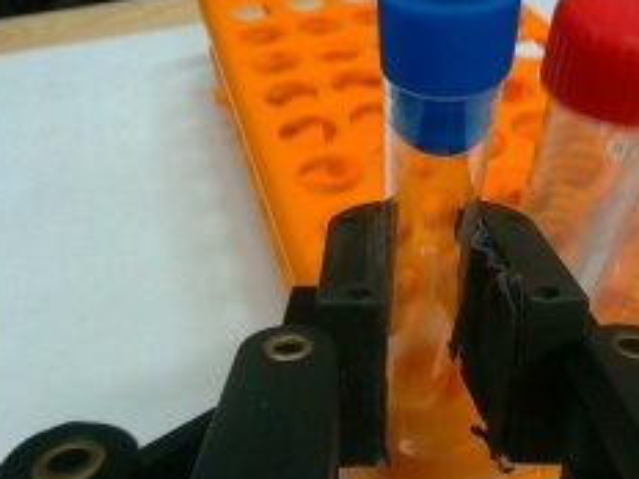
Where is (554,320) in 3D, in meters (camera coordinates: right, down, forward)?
(0.029, 0.010, 0.072)

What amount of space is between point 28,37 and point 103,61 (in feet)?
0.340

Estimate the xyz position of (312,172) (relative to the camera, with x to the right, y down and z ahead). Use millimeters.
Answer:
(-2, -19, 173)

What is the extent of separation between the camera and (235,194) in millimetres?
241

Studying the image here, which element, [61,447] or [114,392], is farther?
[114,392]

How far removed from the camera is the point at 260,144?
183 mm

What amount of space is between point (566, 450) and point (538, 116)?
13.1 centimetres

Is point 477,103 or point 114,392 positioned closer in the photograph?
point 477,103

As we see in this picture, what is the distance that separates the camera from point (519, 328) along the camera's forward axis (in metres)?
0.073

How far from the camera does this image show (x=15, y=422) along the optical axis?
0.584 feet

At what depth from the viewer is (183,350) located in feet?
0.624

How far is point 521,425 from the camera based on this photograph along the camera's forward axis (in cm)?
7.8

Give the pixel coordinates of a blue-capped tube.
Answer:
(433, 152)

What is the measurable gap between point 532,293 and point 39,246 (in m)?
0.201

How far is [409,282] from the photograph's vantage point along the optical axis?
83mm

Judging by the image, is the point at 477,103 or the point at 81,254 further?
the point at 81,254

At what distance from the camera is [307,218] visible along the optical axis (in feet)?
0.516
